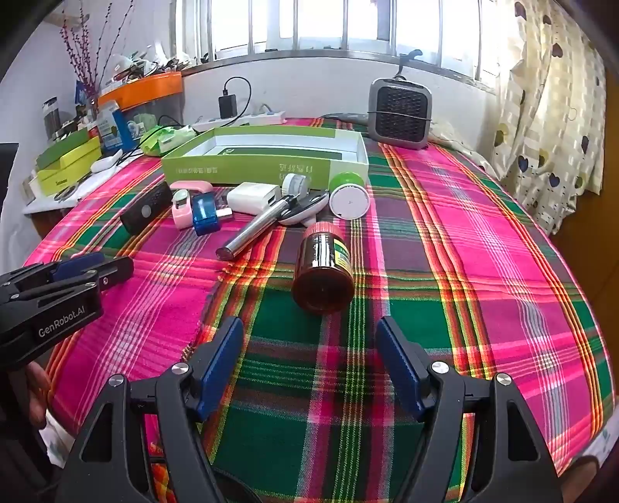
> How far is it from the surface at (360, 236) over to the surface at (147, 324)?
about 16.4 centimetres
> Of the two, the surface at (360, 236) and the surface at (433, 125), which one is farther back?
the surface at (433, 125)
> For this image, determine the depth of the surface at (320, 461).
about 7.2 centimetres
> Which is nearer in depth, the surface at (147, 324) or the surface at (218, 201)?
the surface at (147, 324)
